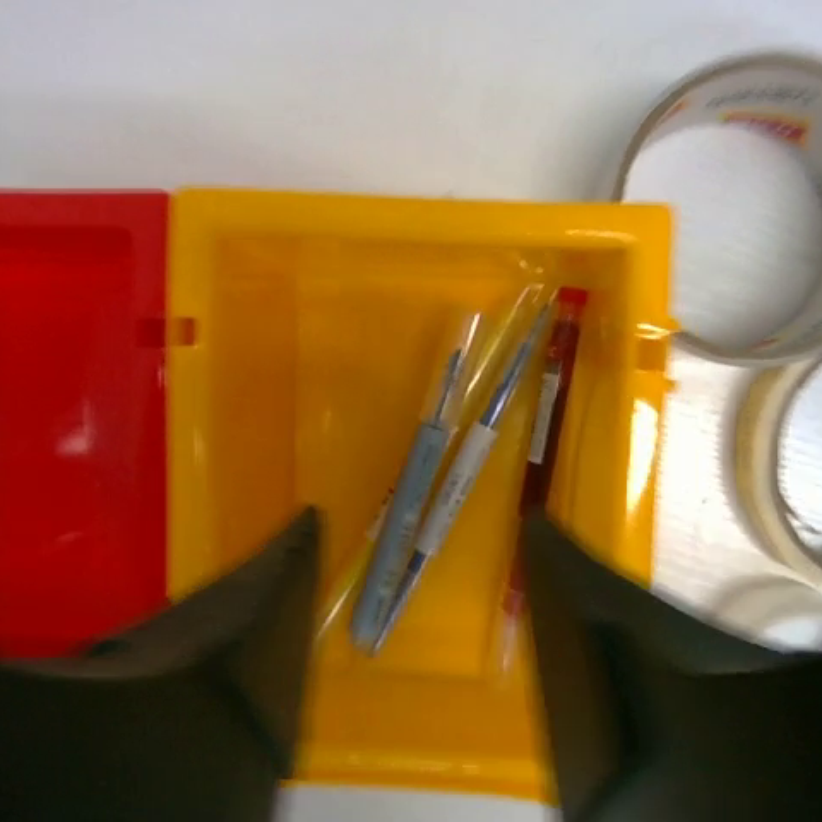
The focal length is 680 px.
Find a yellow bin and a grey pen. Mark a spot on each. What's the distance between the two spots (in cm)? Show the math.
Yellow bin: at (309, 298), depth ≈ 23.3 cm
Grey pen: at (473, 454), depth ≈ 22.6 cm
Offset across the image ≈ 7.8 cm
Depth offset = 23.3 − 22.6 = 0.7 cm
Straight-line distance = √(offset across the image² + depth offset²) = √(7.8² + 0.7²) = 7.8 cm
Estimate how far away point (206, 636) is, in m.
0.078
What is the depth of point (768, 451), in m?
0.215
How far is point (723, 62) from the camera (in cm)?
18.4
